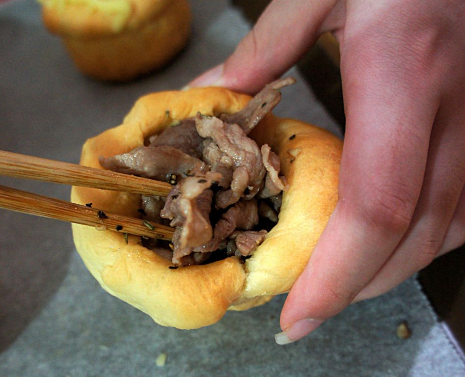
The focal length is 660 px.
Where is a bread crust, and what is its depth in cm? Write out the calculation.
Pixel: (220, 276)
Edges: (89, 268), (338, 162)
Apparent span = sqrt((338 - 89)^2 + (268 - 162)^2) = 271 px
Physical span ≈ 7.3 cm
Distance = focal length * physical span / apparent span = 660 * 7.3 / 271 = 17.8 cm
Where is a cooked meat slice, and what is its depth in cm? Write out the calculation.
Pixel: (154, 163)
Edges: (99, 162), (205, 165)
Apparent span = sqrt((205 - 99)^2 + (165 - 162)^2) = 106 px
Physical span ≈ 2.9 cm
Distance = focal length * physical span / apparent span = 660 * 2.9 / 106 = 18.1 cm
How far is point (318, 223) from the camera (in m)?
0.18
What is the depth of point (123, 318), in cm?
22.6
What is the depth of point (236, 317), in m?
0.22
